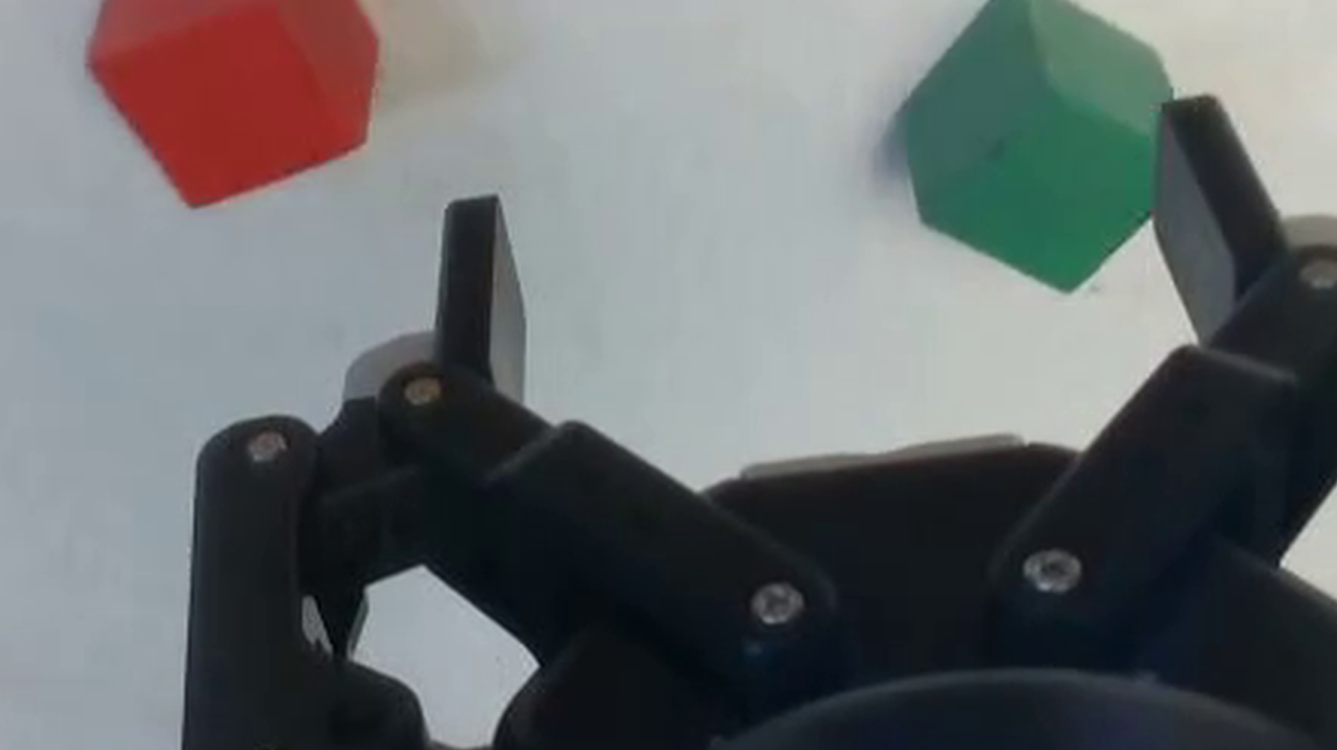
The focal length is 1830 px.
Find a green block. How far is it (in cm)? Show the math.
Location: (1029, 128)
Endpoints: (978, 248), (1103, 20)
Apparent size = √((1103 - 978)² + (248 - 20)²) = 260 px
Actual size ≈ 6.8 cm
Depth = focal length · actual size / apparent size = 1830 · 6.8 / 260 = 47.9 cm
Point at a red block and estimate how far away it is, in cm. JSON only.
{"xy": [237, 52], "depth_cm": 42.7}
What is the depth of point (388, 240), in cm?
53.3
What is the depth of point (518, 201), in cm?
52.2
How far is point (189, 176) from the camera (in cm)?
45.3
